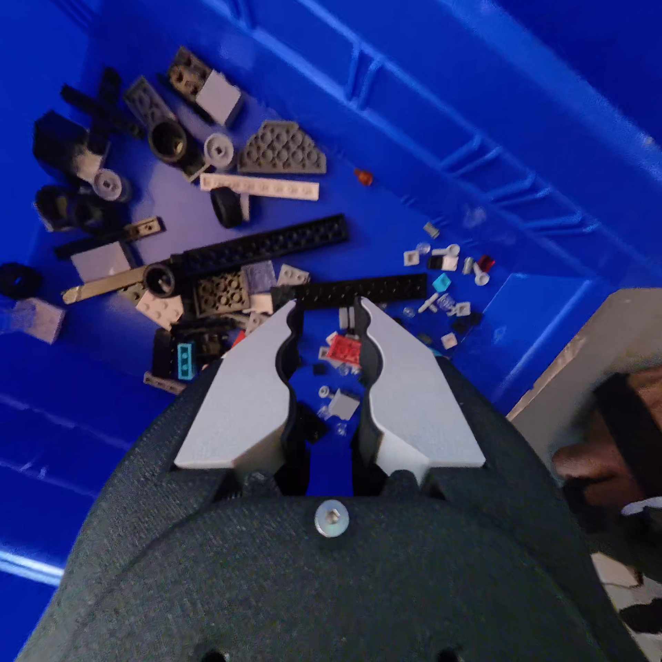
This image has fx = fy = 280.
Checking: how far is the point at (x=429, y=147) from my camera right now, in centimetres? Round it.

11

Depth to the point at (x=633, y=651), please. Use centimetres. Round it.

4

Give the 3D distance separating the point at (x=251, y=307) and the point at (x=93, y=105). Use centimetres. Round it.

12

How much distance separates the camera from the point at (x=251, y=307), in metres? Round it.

0.17

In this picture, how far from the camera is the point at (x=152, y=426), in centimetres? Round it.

7

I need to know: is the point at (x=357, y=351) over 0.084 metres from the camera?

yes

